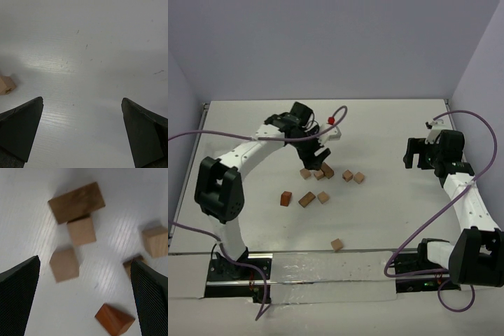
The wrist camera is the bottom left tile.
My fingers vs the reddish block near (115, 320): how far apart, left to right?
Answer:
0.040 m right
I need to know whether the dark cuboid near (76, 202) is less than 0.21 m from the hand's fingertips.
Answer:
yep
